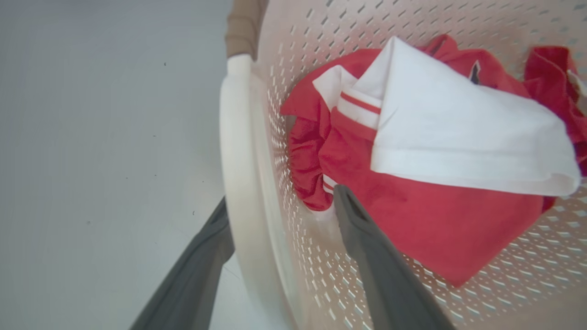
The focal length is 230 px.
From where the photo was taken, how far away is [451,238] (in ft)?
0.47

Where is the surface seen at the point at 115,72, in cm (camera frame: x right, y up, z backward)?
(-16.5, 8.1, -20.7)

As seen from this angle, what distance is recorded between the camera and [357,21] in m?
0.15

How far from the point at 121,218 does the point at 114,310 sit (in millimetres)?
98

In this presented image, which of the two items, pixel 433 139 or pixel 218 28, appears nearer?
pixel 433 139

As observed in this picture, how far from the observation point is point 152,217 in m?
0.22

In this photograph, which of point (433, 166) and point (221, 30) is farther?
point (221, 30)

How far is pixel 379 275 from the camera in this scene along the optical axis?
6.3cm

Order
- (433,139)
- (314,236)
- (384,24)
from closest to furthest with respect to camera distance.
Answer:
(433,139) < (384,24) < (314,236)

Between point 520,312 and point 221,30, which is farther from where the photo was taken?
point 221,30

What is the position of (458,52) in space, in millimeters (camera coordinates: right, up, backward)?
(139, 87, -178)

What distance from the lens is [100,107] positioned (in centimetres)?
20.8

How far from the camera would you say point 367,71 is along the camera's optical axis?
0.460 ft

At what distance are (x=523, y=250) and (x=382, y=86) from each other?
19.8 centimetres

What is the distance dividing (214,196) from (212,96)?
0.318 ft

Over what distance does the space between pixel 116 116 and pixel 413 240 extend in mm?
272

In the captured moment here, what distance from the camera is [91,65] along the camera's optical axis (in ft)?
0.67

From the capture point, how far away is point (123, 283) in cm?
21.9

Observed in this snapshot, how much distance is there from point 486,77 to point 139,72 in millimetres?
295

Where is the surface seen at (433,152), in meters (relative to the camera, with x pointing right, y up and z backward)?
(0.086, 0.003, -0.132)

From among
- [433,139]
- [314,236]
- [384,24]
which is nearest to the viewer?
[433,139]

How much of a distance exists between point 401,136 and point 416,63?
4.2 cm

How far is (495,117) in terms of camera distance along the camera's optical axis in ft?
0.42
